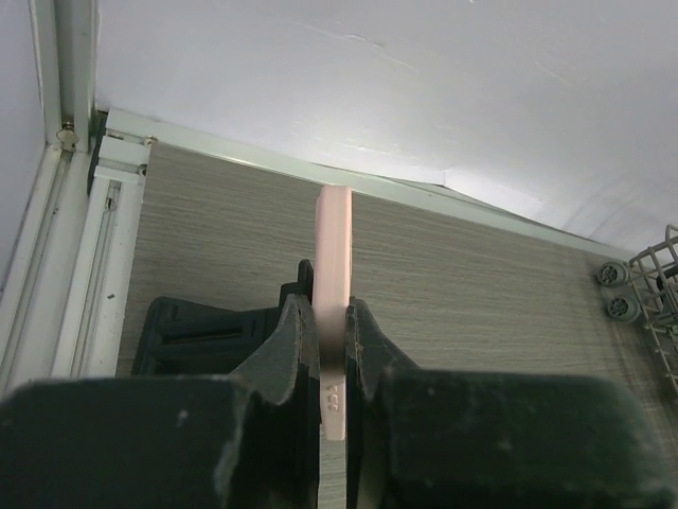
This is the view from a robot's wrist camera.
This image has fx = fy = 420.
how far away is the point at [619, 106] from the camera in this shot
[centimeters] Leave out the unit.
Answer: 40.4
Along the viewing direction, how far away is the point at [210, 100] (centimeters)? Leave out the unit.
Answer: 35.2
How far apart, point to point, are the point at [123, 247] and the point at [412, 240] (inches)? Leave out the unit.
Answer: 10.3
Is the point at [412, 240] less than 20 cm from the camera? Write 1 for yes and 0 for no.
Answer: 0
